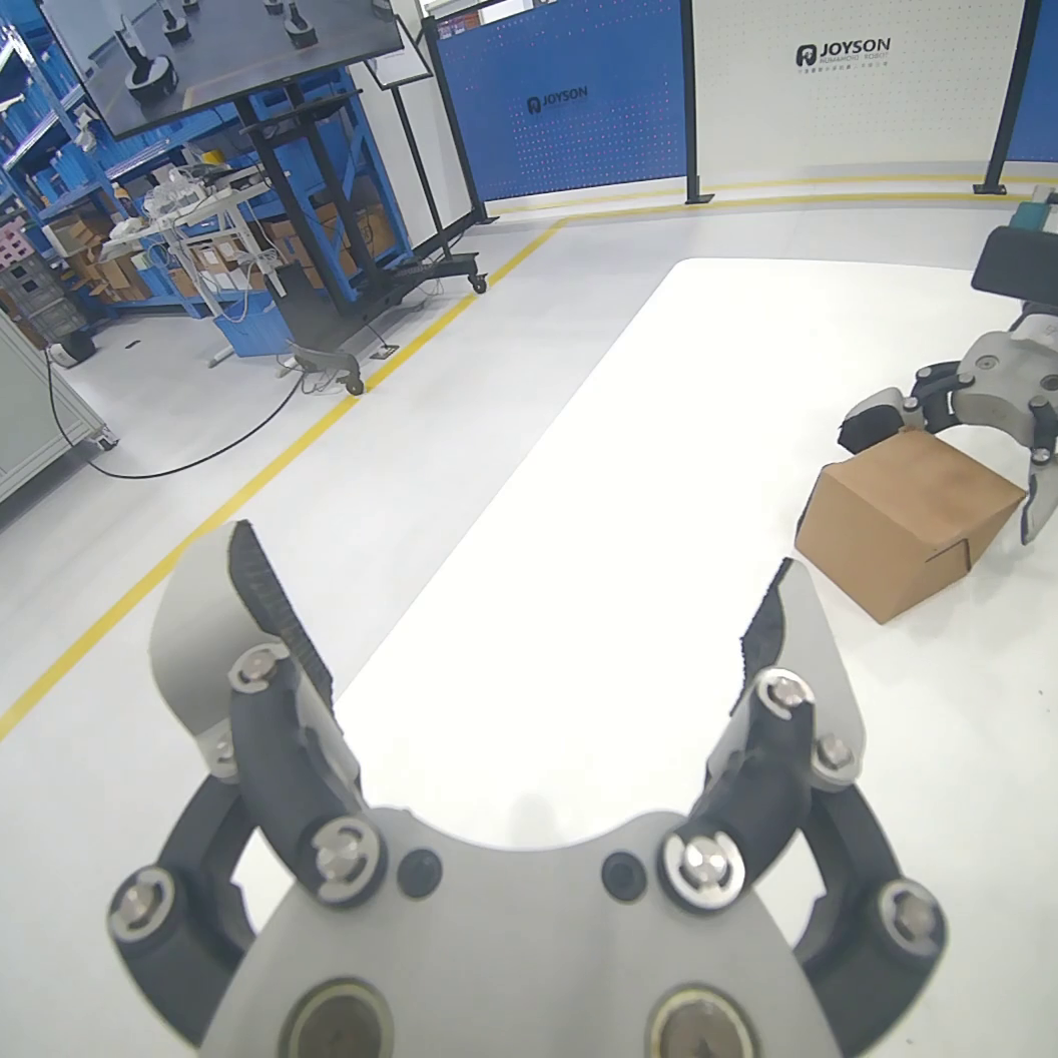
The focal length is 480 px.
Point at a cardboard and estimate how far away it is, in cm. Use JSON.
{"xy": [902, 519], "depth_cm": 26.9}
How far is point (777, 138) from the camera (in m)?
2.363
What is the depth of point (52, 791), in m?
1.080
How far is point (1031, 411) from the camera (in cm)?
25.8
